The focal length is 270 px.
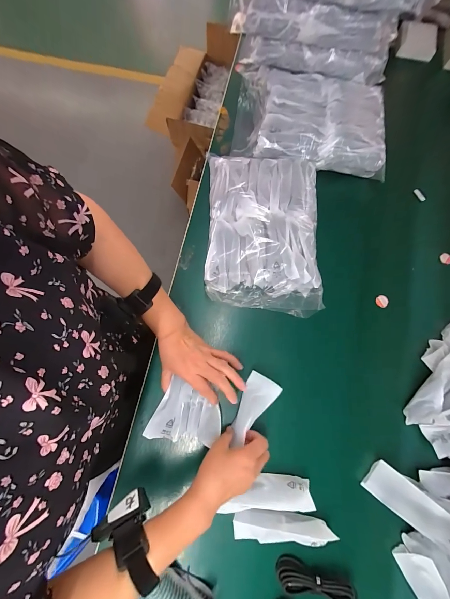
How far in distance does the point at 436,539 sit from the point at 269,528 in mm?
251

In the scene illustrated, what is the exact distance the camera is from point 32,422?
18.2 cm

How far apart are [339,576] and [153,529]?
12.09 inches

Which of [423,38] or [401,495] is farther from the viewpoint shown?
[423,38]

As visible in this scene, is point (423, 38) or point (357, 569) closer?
point (357, 569)

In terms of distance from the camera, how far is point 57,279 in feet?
0.768

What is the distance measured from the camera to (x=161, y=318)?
0.422m

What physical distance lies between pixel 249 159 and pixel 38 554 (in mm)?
601

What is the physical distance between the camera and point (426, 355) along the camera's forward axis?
0.478 m

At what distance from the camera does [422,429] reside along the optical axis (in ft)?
1.486

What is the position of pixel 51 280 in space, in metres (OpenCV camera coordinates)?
(-0.150, -0.016, 0.230)

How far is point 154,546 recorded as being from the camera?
309mm

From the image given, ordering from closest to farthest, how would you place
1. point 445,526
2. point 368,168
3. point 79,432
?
point 79,432
point 445,526
point 368,168

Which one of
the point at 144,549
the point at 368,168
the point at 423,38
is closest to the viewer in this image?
the point at 144,549

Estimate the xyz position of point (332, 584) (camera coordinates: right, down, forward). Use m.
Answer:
(0.159, 0.425, 0.396)

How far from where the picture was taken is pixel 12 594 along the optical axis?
0.605ft

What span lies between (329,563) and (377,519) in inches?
4.03

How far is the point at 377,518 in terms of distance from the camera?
0.435 m

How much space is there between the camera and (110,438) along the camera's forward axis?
0.382m

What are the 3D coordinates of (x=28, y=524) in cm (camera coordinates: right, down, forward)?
(-13.4, 15.4, 18.2)

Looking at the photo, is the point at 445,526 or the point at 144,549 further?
the point at 445,526

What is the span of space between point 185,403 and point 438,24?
105.5 cm

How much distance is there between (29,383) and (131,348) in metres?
0.237
